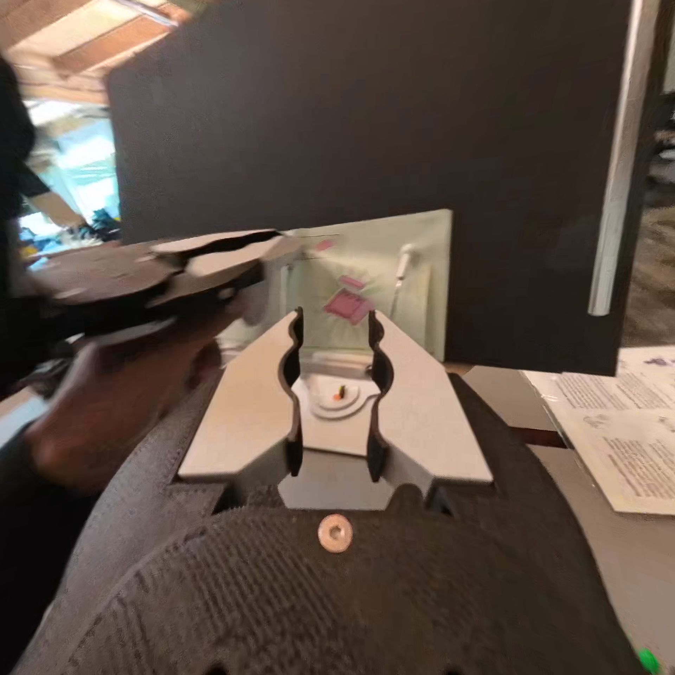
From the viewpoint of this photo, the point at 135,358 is 14.9 centimetres away.
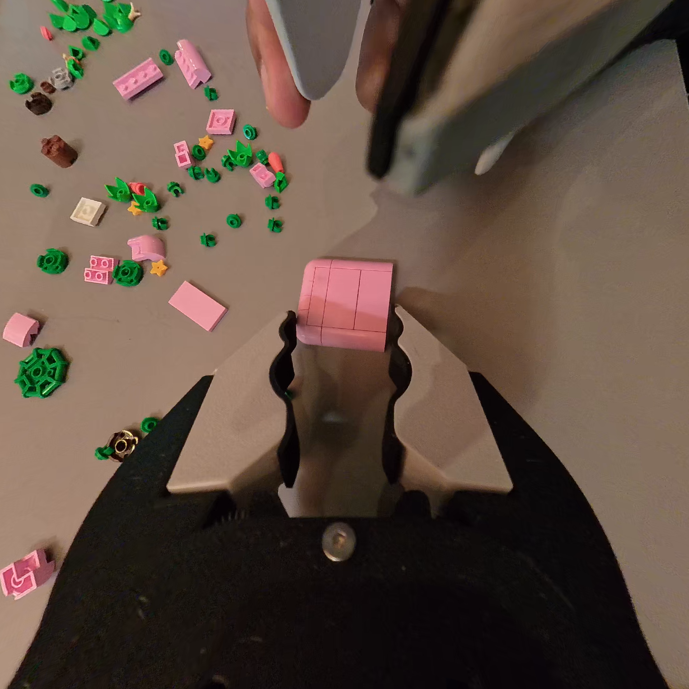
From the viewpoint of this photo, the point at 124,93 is 20.1 centimetres away.
